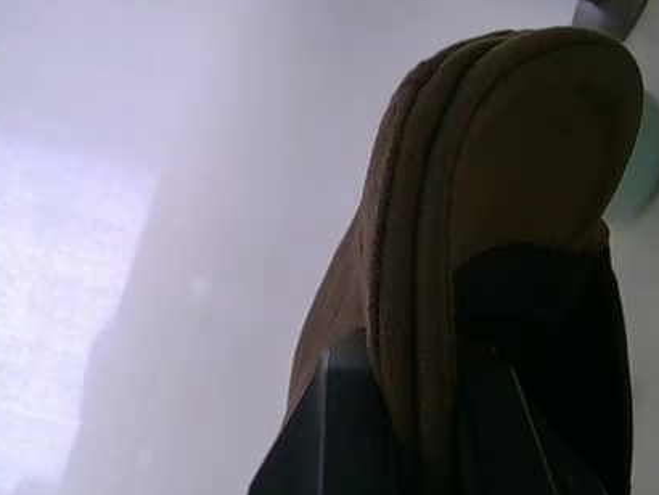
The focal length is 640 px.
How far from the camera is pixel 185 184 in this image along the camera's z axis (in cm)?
68.4

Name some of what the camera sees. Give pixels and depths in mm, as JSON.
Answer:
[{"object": "brim", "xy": [429, 230], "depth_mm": 74}]

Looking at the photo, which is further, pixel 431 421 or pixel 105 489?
pixel 105 489

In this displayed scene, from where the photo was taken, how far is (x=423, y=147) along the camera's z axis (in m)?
0.08

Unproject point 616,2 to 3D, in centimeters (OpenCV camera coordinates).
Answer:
(27.7, -23.7, 62.1)

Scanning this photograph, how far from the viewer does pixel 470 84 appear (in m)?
0.08

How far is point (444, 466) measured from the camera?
0.07 meters

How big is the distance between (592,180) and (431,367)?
0.268 ft

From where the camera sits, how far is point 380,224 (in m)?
0.08

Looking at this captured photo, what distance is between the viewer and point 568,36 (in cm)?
9.7

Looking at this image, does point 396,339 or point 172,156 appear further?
point 172,156

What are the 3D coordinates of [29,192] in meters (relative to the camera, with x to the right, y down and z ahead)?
(-0.309, -0.057, 0.659)

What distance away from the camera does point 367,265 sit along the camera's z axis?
0.08 meters

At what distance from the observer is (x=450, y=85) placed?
0.08m

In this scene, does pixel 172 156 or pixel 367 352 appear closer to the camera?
pixel 367 352

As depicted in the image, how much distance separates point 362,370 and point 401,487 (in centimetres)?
1.5

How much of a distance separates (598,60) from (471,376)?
0.06m
